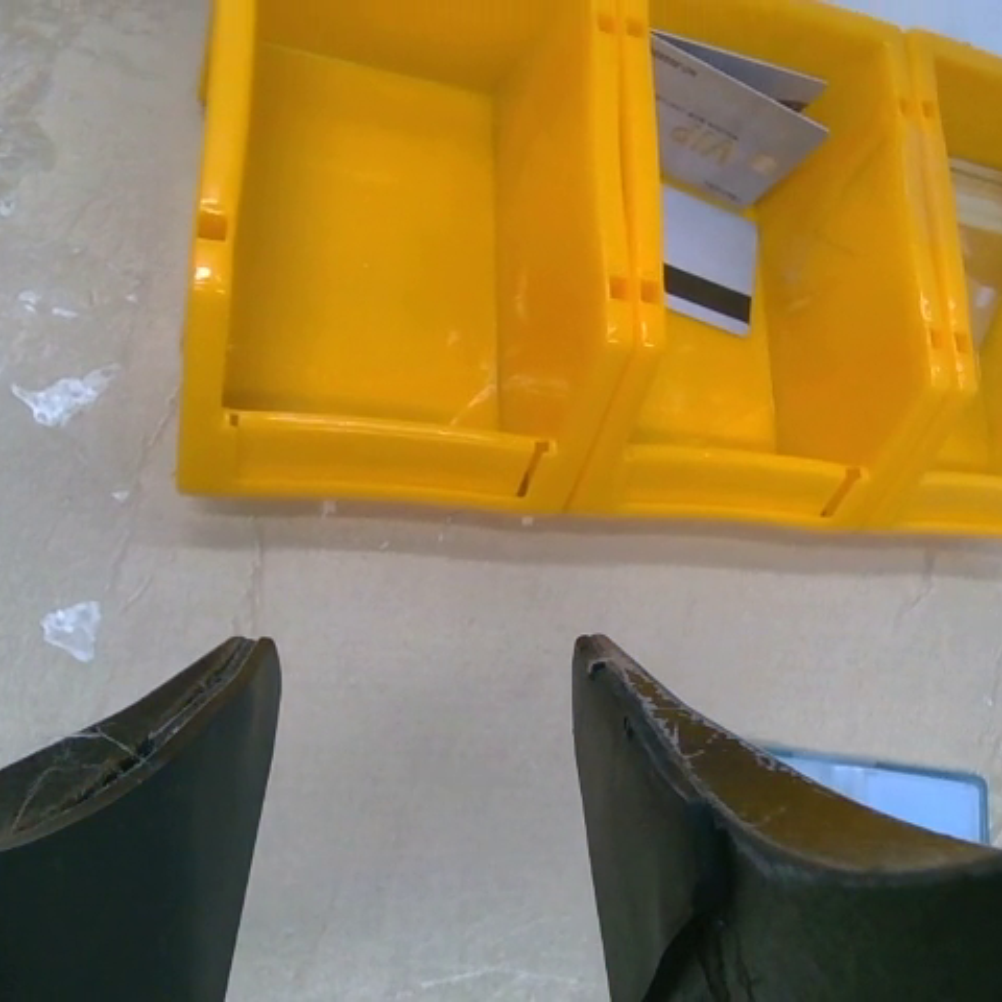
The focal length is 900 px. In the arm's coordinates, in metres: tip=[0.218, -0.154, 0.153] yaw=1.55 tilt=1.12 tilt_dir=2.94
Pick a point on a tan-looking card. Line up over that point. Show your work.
Tan-looking card: at (990, 209)
Going straight down, the gripper lands at: (281, 698)
Gap right in the picture ≈ 0.281 m
Gap up in the picture ≈ 0.210 m
Picture right, in the arm's axes = (cos(yaw), sin(yaw)) = (cos(1.55), sin(1.55)) = (0.021, 1.000)
Picture up, in the arm's axes = (-sin(yaw), cos(yaw)) = (-1.000, 0.021)
Move = gap right * picture right + gap up * picture up = 0.281 * (0.021, 1.000) + 0.210 * (-1.000, 0.021) = (-0.204, 0.285) m
Goal = tip + move = (0.218, -0.154) + (-0.204, 0.285) = (0.014, 0.131) m
Distance to move = sqrt((-0.204)^2 + 0.285^2) = 0.350 m
Lined up before the move (within 0.02 m)? 0.350 >= 0.02, so no
